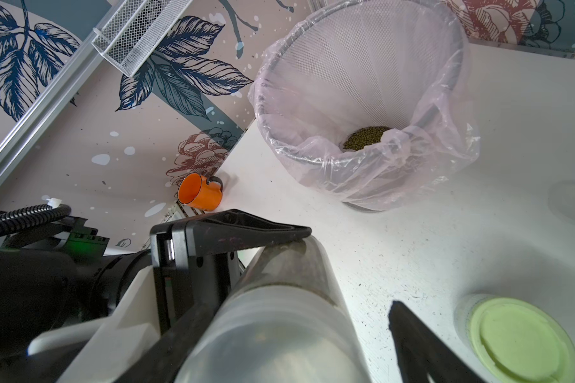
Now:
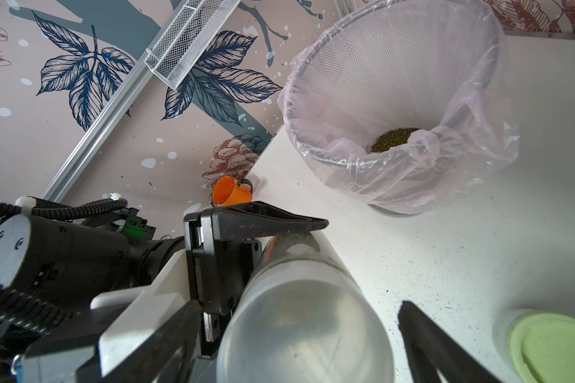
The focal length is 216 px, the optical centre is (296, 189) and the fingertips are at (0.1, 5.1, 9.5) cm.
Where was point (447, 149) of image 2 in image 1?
[417, 148]
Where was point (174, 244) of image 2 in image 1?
[136, 260]
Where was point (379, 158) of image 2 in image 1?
[354, 157]
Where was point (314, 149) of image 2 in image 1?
[288, 146]
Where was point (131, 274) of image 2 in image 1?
[80, 303]
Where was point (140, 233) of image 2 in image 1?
[90, 246]
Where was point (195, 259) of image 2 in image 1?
[166, 279]
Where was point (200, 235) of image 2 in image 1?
[171, 249]
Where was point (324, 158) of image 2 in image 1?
[299, 156]
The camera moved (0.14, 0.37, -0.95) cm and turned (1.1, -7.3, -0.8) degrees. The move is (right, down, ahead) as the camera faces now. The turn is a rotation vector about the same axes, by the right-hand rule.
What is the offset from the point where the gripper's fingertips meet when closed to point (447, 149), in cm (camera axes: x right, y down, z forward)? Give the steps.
Same point in image 1: (417, 148)
Lens distortion: small
Without the rotation = (417, 148) rotated by (-1.1, 7.3, 0.8) degrees = (456, 151)
Disparity in x = 456 - 447 = 9 px, too small to triangulate
Depth by eye: about 20.4 cm
Right of the camera: about 14.2 cm
Down from the camera: about -3.6 cm
Offset = (right, down, depth) - fingertips = (14.2, -3.6, 20.4) - (0.1, 5.1, 9.5) = (14.1, -8.7, 10.9) cm
Would the fingertips close on that exact spot? no
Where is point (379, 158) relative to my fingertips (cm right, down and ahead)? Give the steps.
Same point in image 1: (354, 157)
Lens distortion: small
Without the rotation = (354, 157) rotated by (-1.1, 7.3, 0.8) degrees = (385, 161)
Disparity in x = 385 - 379 = 6 px, too small to triangulate
Depth by eye: about 20.9 cm
Right of the camera: about 8.0 cm
Down from the camera: about -2.8 cm
Offset = (right, down, depth) - fingertips = (8.0, -2.8, 20.9) - (0.1, 5.1, 9.5) = (7.9, -7.9, 11.4) cm
Would the fingertips close on that exact spot? no
